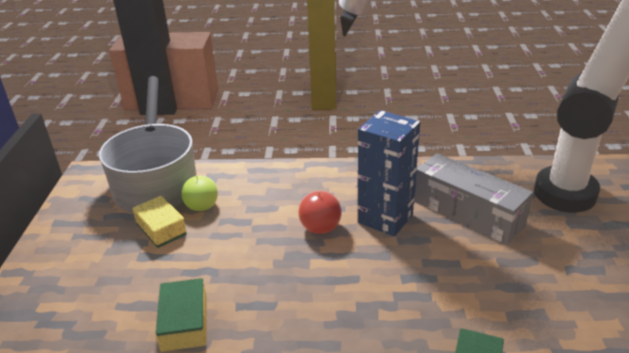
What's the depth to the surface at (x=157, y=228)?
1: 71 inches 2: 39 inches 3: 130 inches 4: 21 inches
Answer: 2
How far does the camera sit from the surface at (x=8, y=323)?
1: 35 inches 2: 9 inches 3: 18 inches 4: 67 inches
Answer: 1
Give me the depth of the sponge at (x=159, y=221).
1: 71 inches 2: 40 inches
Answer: 2
